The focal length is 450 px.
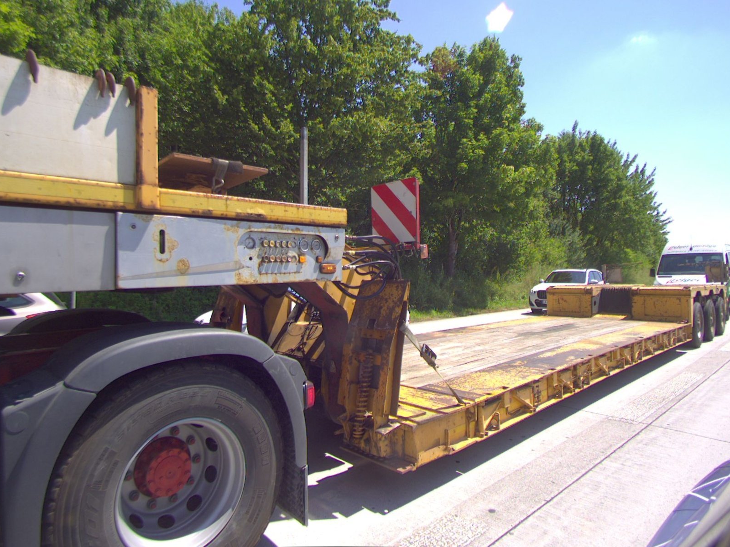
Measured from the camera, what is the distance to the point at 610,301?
34.1ft

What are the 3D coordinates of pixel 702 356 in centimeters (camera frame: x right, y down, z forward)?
(575, 136, 811)

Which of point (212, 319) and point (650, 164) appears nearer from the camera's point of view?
point (212, 319)

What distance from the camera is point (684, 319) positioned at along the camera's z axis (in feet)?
28.8

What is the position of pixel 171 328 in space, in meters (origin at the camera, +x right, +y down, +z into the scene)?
(-1.64, 0.45, 3.74)

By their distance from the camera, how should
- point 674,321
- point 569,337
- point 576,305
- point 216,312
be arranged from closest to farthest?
point 216,312 → point 569,337 → point 674,321 → point 576,305

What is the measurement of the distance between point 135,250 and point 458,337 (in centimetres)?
536

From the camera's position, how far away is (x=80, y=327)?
314 cm

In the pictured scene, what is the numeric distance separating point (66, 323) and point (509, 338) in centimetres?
533

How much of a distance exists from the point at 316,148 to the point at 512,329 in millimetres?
5386

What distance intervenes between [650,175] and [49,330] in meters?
47.2

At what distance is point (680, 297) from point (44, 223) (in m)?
10.3

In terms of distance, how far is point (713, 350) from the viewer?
28.5 feet

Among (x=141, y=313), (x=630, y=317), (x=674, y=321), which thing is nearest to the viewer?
(x=141, y=313)

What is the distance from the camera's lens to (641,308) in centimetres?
952

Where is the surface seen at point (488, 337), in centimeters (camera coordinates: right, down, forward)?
(176, 88, 665)

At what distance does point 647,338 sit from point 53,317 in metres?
7.26

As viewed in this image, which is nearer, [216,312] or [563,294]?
[216,312]

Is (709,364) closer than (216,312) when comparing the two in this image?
No

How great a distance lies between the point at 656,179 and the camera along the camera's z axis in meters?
38.6

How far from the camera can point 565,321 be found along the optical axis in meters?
8.68

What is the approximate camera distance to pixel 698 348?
8962 mm

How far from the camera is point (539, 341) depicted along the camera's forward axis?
6205 millimetres
